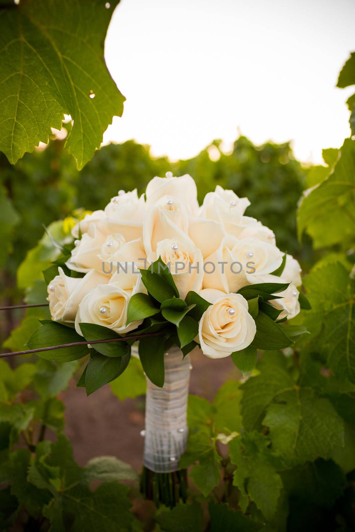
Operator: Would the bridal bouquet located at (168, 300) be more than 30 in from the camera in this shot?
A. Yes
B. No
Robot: B
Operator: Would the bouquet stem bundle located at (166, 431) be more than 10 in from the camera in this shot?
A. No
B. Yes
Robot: B
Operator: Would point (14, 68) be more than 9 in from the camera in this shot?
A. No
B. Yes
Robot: B
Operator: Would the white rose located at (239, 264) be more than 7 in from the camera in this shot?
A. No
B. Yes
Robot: B
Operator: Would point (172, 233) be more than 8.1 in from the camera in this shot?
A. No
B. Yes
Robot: B
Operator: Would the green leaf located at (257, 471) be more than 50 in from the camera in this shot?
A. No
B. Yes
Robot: A
